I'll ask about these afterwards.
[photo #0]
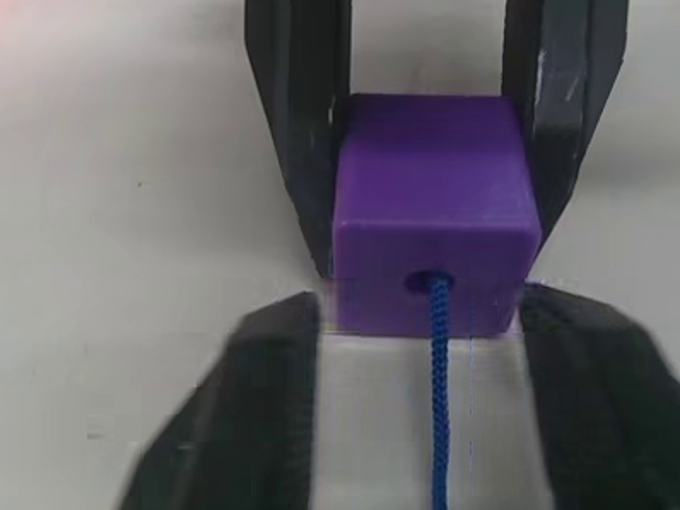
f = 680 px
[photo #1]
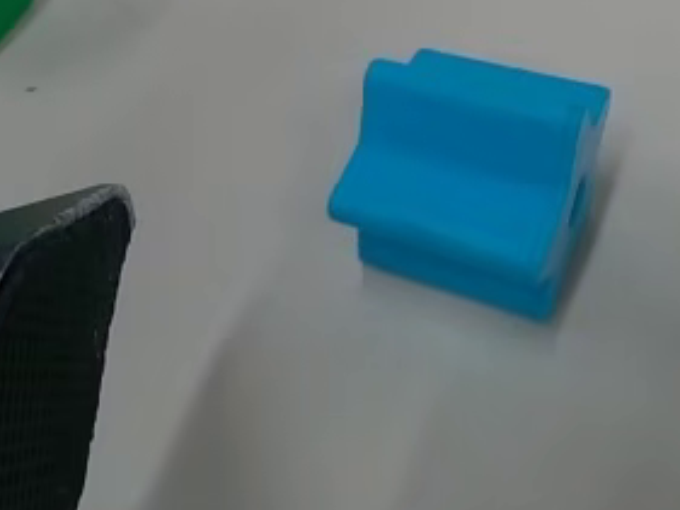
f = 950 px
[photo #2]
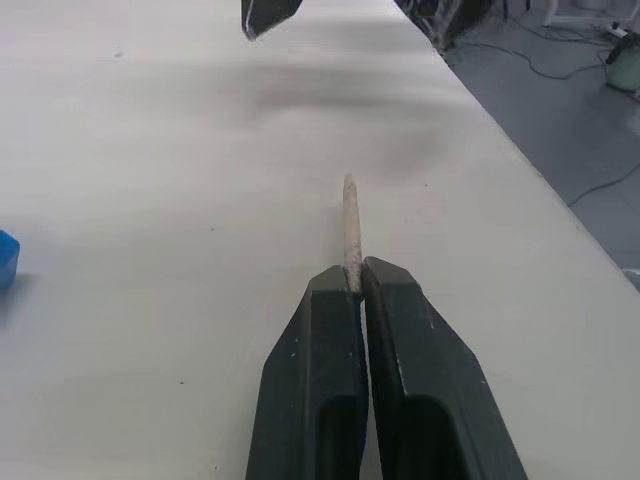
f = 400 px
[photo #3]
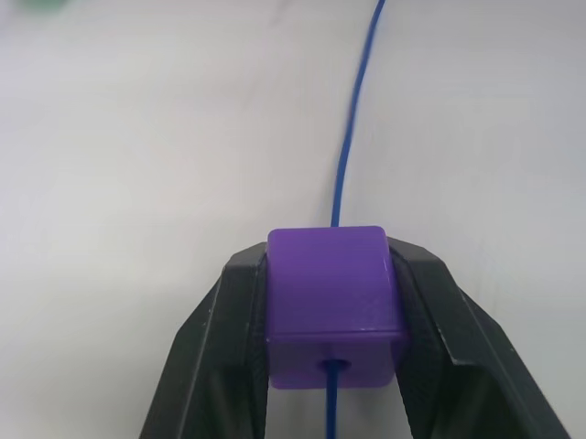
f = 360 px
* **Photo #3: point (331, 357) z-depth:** 7.6cm
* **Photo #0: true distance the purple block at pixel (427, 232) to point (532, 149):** 2.2cm
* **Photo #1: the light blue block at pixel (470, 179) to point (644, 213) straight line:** 3.2cm
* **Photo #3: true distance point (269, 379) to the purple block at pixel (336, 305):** 2.8cm
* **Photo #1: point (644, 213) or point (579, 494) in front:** Point (579, 494)
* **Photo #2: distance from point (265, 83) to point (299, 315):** 16.6cm
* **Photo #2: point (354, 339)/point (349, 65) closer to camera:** Point (354, 339)
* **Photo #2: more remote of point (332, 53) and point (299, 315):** Point (332, 53)
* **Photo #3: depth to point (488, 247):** 10.6cm
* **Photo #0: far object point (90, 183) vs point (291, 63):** Point (90, 183)
